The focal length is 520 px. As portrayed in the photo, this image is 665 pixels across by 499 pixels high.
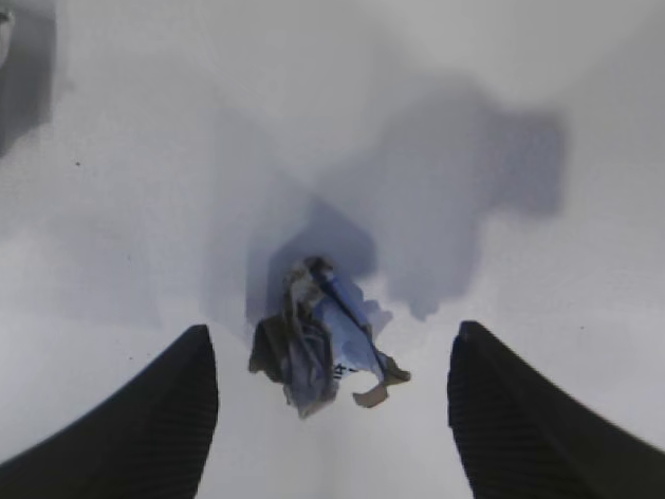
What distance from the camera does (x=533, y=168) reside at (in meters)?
0.134

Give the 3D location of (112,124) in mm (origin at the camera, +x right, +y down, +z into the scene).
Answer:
(-53, -30, 126)

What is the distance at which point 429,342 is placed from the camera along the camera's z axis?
14.7cm

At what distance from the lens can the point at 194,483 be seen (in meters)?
0.104

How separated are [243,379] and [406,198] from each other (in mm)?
68

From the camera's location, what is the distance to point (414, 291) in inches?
5.59

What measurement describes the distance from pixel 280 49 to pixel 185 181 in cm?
4.0

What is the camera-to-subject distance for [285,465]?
15.6cm

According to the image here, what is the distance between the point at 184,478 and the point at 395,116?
0.092 m

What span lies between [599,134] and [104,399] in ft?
0.492

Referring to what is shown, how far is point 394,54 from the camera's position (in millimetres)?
124

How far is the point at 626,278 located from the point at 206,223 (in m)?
0.115

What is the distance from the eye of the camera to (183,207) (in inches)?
5.21

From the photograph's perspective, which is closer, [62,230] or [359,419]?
[62,230]

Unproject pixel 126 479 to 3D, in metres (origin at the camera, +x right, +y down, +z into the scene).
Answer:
(-0.028, 0.031, 0.072)

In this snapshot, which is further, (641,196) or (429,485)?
(429,485)

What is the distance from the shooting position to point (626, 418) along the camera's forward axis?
157 millimetres

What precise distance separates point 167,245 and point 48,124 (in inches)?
1.58

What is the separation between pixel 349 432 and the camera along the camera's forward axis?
0.505 ft

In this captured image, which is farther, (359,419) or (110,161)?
(359,419)

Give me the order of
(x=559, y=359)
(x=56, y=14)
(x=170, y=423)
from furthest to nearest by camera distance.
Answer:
(x=559, y=359) → (x=56, y=14) → (x=170, y=423)

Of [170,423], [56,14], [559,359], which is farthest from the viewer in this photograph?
[559,359]

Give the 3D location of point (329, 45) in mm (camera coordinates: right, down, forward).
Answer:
(-1, -49, 123)
